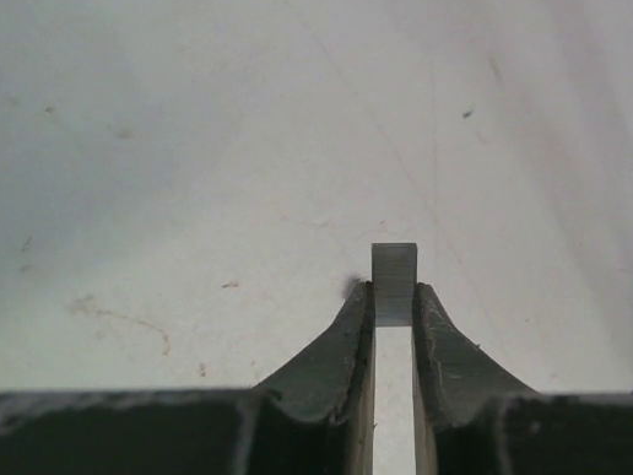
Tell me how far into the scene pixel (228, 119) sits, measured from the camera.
Estimated at 0.251 m.
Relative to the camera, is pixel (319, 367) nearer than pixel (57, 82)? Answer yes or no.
Yes.
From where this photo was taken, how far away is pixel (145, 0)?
0.241 m, roughly.
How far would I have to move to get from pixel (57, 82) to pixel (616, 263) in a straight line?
approx 0.382 m
